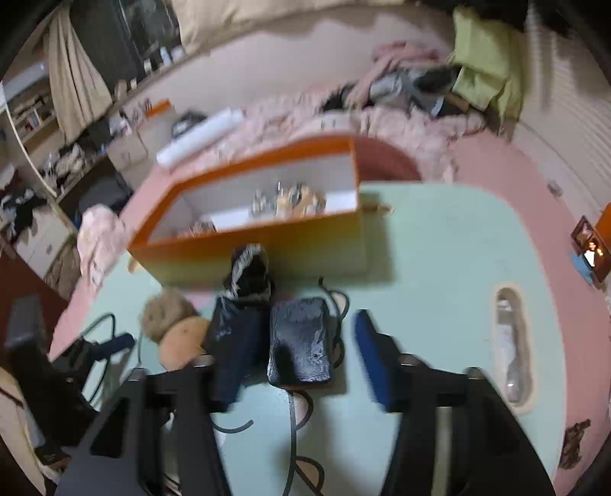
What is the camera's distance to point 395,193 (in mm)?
245

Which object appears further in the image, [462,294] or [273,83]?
[273,83]

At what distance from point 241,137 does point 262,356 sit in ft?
2.835

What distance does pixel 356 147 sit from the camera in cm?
29.2

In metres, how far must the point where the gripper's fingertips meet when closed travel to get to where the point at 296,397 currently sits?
0.058

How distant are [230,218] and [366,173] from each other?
0.180 m

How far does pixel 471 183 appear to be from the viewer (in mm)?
477

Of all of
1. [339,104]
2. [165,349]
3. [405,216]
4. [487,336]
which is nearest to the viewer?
[487,336]

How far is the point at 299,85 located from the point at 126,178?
50.94 inches

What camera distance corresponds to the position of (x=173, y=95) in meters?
1.132

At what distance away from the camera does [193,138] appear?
3.269 ft

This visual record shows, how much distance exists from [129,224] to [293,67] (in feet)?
3.800

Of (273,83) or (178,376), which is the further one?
(273,83)

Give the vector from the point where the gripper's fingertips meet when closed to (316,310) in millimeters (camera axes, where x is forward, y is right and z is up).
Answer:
(19, 7, 2)

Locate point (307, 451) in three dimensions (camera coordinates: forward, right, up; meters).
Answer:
(0.108, 0.002, -0.122)

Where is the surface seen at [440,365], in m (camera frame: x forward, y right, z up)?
(0.123, 0.090, -0.072)

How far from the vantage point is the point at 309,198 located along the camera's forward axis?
0.231m

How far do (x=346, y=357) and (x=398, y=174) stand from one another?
8.93 inches

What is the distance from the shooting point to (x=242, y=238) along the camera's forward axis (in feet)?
0.554

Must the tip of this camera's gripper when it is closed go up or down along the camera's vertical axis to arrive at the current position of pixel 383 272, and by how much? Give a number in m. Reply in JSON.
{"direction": "up", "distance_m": 0.023}

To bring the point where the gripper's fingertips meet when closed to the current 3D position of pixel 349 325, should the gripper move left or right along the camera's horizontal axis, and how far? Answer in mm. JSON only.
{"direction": "right", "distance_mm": 32}

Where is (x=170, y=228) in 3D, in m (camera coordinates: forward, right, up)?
(0.269, -0.174, 0.036)

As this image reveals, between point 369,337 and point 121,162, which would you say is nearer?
point 369,337

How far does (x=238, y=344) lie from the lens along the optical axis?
0.089 m

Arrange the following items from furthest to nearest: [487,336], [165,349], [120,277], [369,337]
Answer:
[120,277] > [165,349] > [487,336] > [369,337]

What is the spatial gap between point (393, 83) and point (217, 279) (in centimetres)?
91.6

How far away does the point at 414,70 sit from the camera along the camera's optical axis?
2.231 ft
